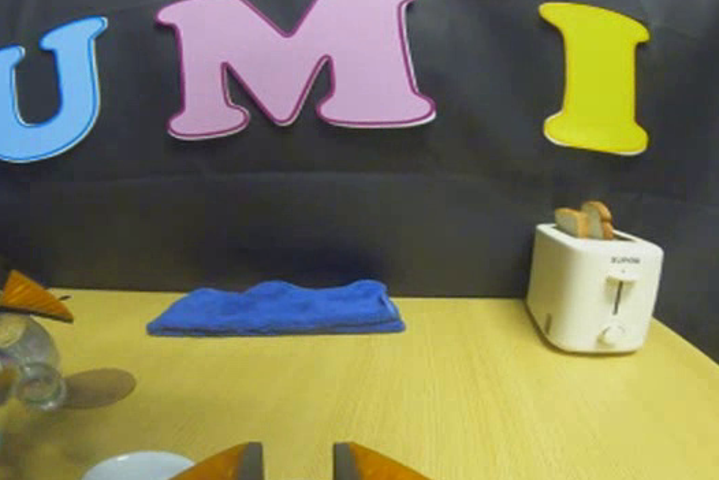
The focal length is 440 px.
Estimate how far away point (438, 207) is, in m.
0.606
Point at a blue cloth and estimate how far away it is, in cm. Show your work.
Position in the image: (276, 309)
Opposite edges: (165, 310), (393, 306)
Size in pixels = √((393 − 165)² + (310 − 306)²) = 228 px
Physical size ≈ 35.2 cm
Distance = focal length × physical size ÷ size in pixels = 440 × 35.2 ÷ 228 = 67.9 cm
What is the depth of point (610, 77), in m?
0.439
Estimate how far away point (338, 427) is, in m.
0.387
